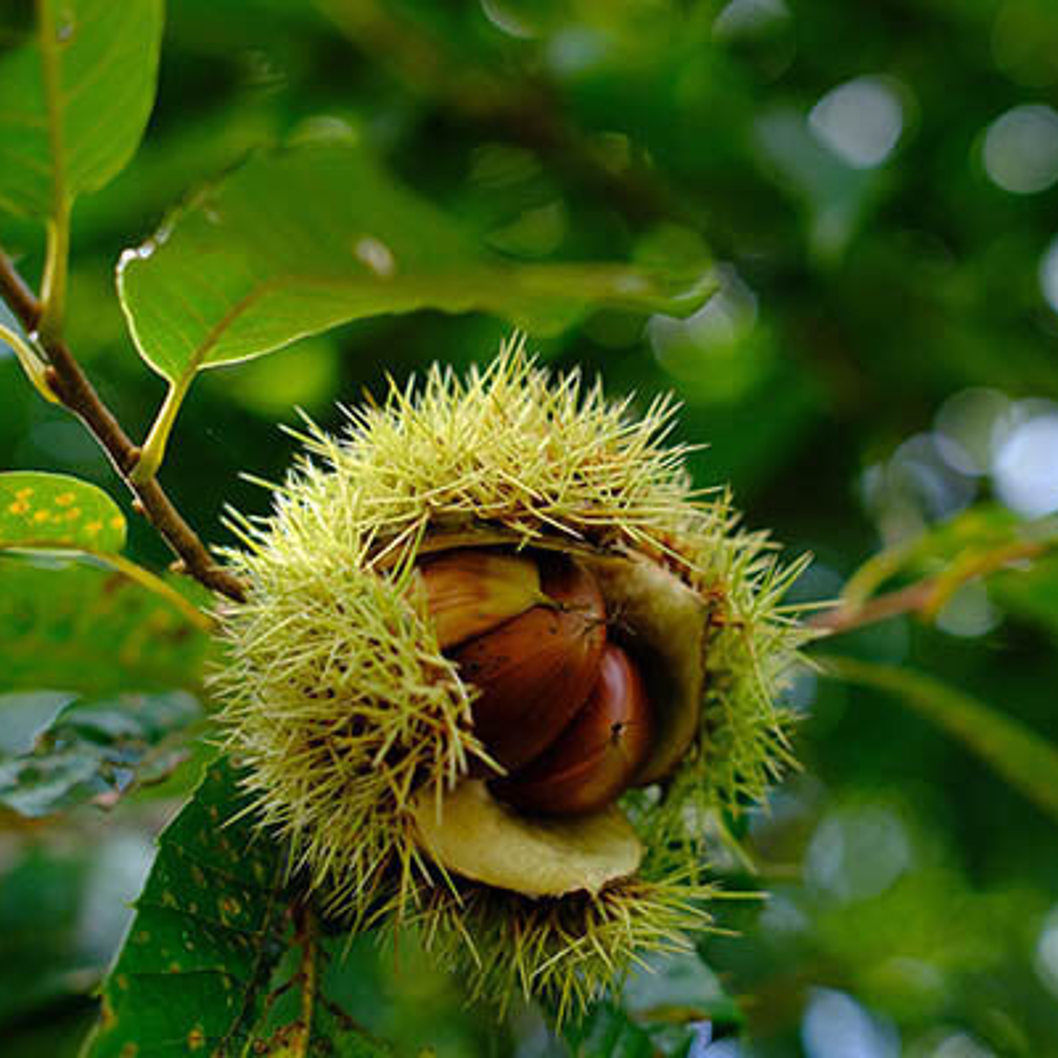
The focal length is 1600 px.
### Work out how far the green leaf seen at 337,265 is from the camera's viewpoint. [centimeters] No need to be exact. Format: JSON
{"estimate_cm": 18}

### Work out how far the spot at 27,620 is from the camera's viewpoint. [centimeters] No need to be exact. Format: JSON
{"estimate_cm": 26}

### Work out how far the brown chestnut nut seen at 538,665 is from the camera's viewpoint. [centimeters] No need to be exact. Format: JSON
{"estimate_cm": 21}

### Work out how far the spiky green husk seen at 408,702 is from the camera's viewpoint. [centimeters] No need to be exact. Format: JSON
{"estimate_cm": 20}

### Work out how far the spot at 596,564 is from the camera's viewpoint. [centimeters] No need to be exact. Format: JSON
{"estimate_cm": 22}

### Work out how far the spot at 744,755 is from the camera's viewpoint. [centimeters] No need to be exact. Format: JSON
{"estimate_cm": 23}

